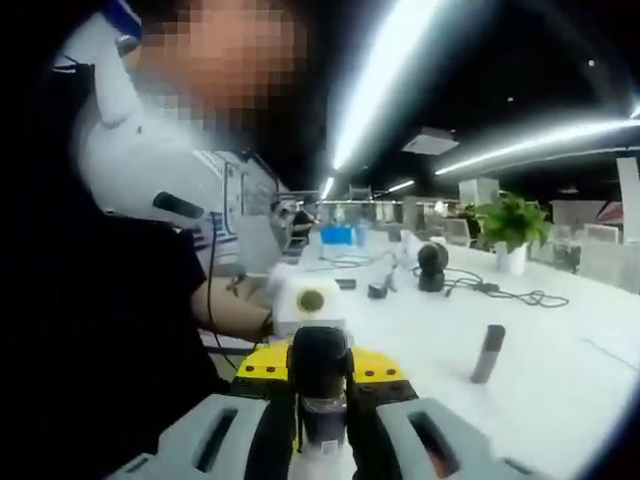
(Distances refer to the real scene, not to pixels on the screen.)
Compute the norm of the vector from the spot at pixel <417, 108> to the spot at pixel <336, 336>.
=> 3.30m.
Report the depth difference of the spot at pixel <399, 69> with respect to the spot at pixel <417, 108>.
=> -0.74m.
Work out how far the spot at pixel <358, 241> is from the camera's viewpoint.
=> 1.46m.
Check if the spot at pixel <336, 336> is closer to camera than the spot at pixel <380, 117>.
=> Yes.
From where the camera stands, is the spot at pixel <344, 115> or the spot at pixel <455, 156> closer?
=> The spot at pixel <344, 115>.
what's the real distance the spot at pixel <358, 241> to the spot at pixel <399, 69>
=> 1.99m.
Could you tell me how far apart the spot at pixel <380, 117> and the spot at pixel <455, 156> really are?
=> 2.13m.
